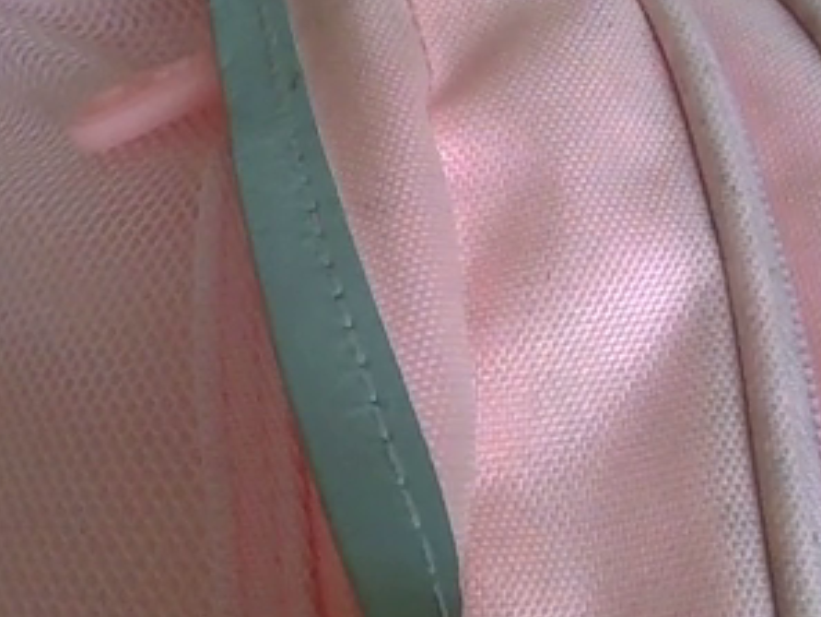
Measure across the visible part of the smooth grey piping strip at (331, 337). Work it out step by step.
Real size ≈ 1.0 cm
Edge pixels: (277, 355), (380, 323)
Size in pixels = √((380 - 277)² + (355 - 323)²) = 108 px
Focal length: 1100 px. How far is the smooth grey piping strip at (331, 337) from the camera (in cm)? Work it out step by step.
Distance from the camera = focal length · real size / size in pixels = 1100 · 1.0 / 108 = 10.2 cm
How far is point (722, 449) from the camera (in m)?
0.133
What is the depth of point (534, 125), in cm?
14.7
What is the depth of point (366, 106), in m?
0.131
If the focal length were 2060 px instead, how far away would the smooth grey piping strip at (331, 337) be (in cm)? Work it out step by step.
Distance from the camera = focal length · real size / size in pixels = 2060 · 1.0 / 108 = 19.1 cm
